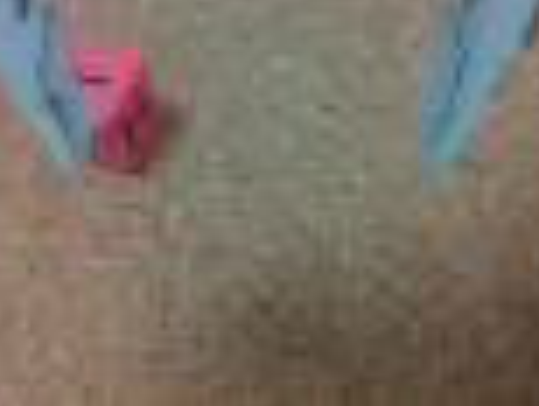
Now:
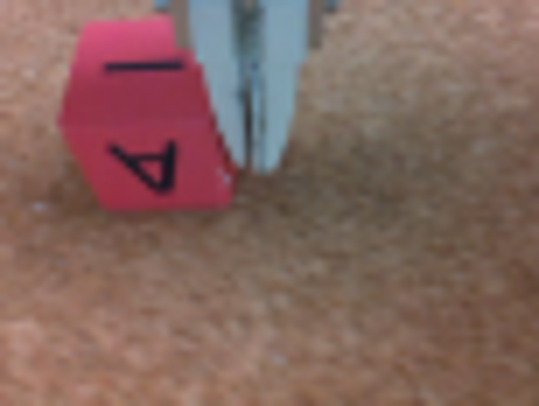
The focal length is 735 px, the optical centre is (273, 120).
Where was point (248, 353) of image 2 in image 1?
out of view
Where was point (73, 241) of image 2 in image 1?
out of view
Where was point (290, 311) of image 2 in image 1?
out of view
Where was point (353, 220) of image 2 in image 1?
out of view
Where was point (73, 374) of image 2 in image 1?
out of view
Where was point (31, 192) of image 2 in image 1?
out of view
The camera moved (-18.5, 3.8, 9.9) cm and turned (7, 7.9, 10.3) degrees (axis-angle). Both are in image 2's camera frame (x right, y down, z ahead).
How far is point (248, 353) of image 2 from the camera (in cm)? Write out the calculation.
Match in image 1: out of view, so can't triangulate
Depth by eye ≈ 16.6 cm
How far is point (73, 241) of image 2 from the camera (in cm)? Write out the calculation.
Match in image 1: out of view, so can't triangulate
Depth by eye ≈ 18.8 cm
